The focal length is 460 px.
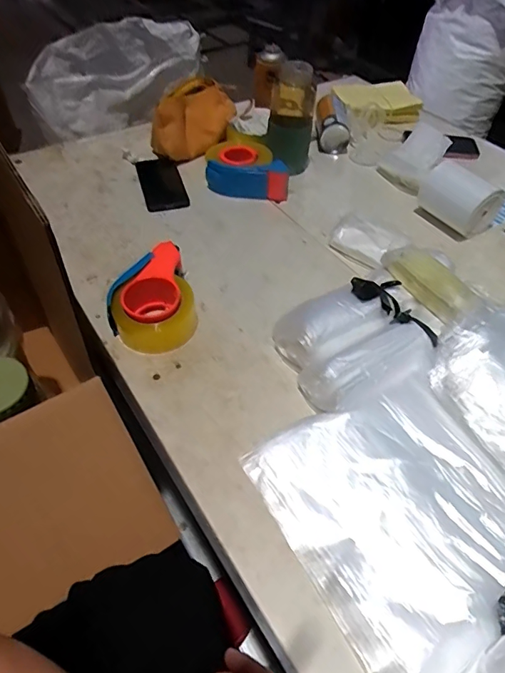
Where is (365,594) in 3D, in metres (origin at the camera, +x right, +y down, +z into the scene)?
(0.105, 0.240, 0.428)

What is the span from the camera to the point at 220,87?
1005 mm

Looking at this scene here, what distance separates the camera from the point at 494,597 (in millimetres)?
413

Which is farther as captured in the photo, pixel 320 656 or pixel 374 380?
pixel 374 380

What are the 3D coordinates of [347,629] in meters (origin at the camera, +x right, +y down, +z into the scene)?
(0.086, 0.263, 0.413)

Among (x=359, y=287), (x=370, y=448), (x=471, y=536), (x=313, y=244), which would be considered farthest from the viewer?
(x=313, y=244)

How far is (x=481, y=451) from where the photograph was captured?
501 mm

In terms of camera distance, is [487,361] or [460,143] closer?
[487,361]

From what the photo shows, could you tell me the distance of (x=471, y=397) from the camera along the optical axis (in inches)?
20.37

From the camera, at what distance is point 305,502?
0.488m

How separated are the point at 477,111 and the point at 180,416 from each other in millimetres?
2022

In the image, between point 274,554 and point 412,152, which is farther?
point 412,152

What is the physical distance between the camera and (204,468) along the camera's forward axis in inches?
20.53

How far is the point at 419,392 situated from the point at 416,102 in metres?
0.886

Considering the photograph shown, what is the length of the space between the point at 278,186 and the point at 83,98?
0.454 m

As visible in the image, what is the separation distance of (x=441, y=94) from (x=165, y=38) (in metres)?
1.346

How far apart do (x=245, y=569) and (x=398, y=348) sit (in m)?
0.321

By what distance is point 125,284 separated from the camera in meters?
0.635

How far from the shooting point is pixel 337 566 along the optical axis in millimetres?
446

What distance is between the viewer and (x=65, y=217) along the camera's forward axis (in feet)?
2.608

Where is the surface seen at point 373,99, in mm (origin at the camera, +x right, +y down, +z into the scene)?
(286, -561, 1089)

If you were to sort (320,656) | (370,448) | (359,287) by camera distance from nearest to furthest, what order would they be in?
1. (320,656)
2. (370,448)
3. (359,287)

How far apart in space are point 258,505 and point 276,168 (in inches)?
25.05
